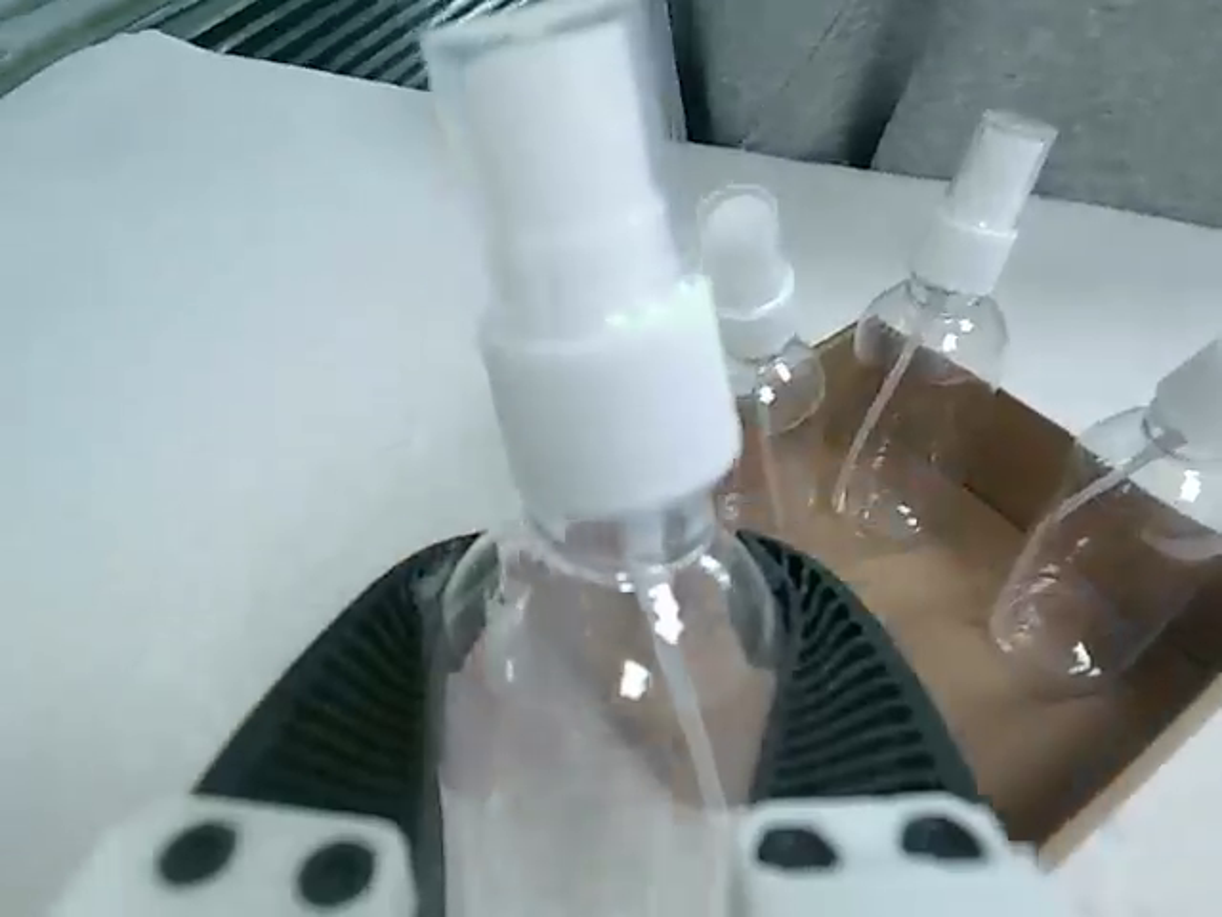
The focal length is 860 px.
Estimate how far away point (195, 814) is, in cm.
7.7
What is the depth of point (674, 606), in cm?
10.3
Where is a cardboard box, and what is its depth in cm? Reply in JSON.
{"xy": [1054, 759], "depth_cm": 25.8}
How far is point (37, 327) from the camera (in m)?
0.45
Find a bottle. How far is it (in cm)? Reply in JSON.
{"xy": [930, 335], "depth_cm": 23.5}
